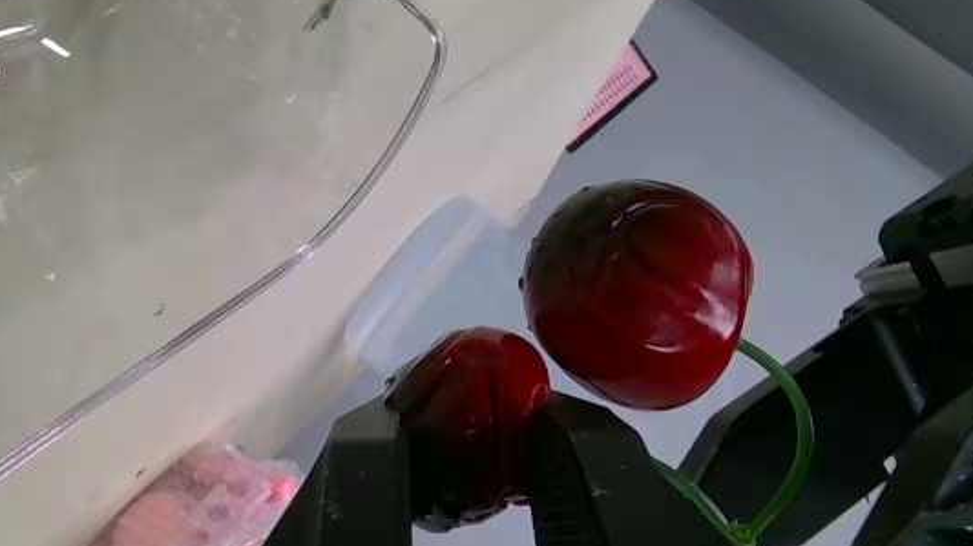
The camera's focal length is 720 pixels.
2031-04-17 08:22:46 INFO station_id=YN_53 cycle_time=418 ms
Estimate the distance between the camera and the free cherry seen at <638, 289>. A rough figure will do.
3 in
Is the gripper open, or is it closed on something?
The gripper is closed on a cherry.
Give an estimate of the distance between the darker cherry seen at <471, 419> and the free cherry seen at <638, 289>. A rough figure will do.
1 in
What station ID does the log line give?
The log line gives the station ID as YN_53.
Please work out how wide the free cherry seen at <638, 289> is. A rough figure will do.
1 in
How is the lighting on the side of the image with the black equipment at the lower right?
Dim, with the black parts in deep shadow
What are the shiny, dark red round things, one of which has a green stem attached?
They are cherries.
